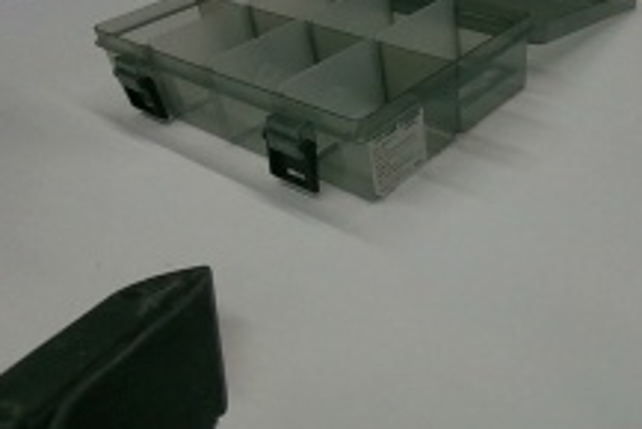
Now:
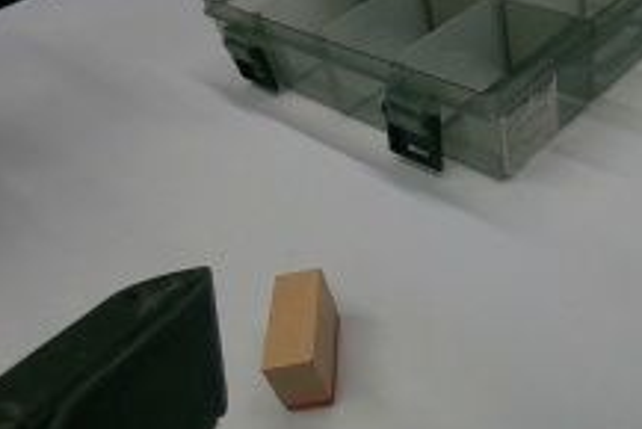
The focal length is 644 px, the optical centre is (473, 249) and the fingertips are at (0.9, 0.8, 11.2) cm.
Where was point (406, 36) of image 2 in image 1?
[290, 71]
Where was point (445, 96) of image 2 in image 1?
[320, 122]
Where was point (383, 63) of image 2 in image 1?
[264, 92]
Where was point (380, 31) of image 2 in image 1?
[266, 66]
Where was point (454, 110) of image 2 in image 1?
[332, 139]
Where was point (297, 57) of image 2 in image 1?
[186, 88]
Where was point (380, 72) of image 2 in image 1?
[262, 101]
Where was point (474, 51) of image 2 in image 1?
[353, 87]
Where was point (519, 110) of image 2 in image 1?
[386, 137]
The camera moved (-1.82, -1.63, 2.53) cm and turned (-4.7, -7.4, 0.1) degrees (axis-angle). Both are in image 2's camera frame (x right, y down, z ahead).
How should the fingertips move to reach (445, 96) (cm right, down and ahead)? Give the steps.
Match in image 1: (320, 122)
Lens distortion: small
Without the rotation = (320, 122) rotated by (4.7, 7.4, -0.1) degrees = (403, 70)
Disparity in x = 403 - 445 = -42 px
Pixels from centre = 403 - 473 = -70 px
Depth = (focal length * move right - pixels from centre * move ahead) / disparity = (644 * (-1.82) - (-70) * 2.53) / (-42) = (-1172.08 - (-177.1)) / (-42) = -994.98 / (-42) = 23.7 cm
Right of the camera = (x - centre x) * depth / focal length = (445 - 473) * 23.7 / 644 = -1.0 cm
Down from the camera = (y - centre y) * depth / focal length = (96 - 249) * 23.7 / 644 = -5.6 cm
Offset = (right, down, depth) - fingertips = (-1.0, -5.6, 23.7) - (0.9, 0.8, 11.2) = (-1.9, -6.4, 12.5) cm
Would closing now pinch that exact spot? no
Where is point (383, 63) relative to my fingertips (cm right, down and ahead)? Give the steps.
Match in image 1: (264, 92)
Lens distortion: small
Without the rotation = (264, 92) rotated by (4.7, 7.4, -0.1) degrees = (349, 41)
Disparity in x = 349 - 383 = -34 px
Pixels from centre = 349 - 473 = -124 px
Depth = (focal length * move right - pixels from centre * move ahead) / disparity = (644 * (-1.82) - (-124) * 2.53) / (-34) = (-1172.08 - (-313.72)) / (-34) = -858.36 / (-34) = 25.2 cm
Right of the camera = (x - centre x) * depth / focal length = (383 - 473) * 25.2 / 644 = -3.5 cm
Down from the camera = (y - centre y) * depth / focal length = (63 - 249) * 25.2 / 644 = -7.3 cm
Offset = (right, down, depth) - fingertips = (-3.5, -7.3, 25.2) - (0.9, 0.8, 11.2) = (-4.4, -8.1, 14.0) cm
Would closing now pinch that exact spot? no
